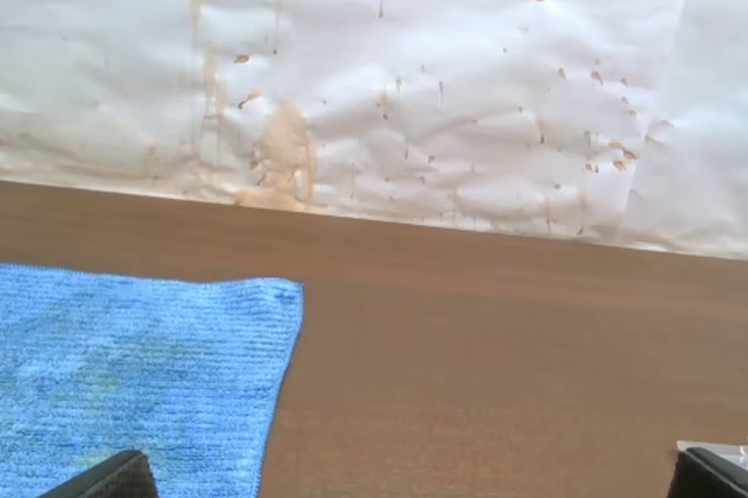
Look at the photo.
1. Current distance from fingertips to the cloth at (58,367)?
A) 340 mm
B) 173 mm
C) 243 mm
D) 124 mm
A
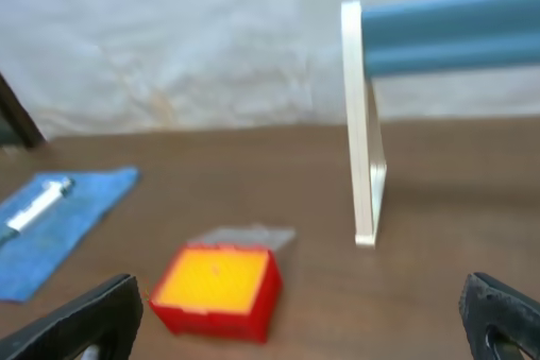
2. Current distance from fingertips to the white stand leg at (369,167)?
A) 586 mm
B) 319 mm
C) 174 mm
B
